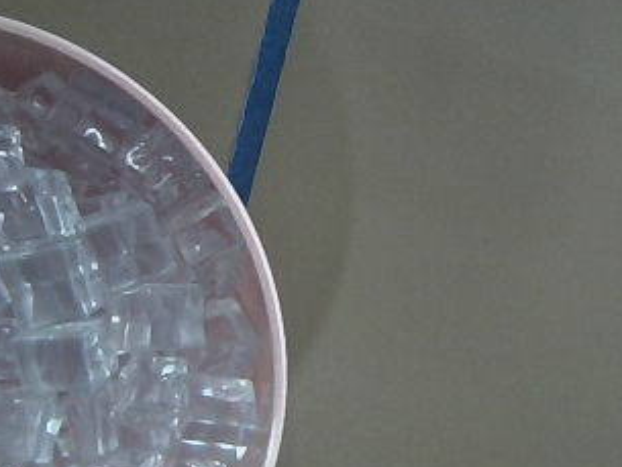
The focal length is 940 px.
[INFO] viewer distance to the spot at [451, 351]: 36.0 centimetres.
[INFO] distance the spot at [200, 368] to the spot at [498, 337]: 11.5 centimetres.
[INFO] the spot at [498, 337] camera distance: 35.7 centimetres.
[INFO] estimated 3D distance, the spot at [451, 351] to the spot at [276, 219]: 8.4 centimetres.
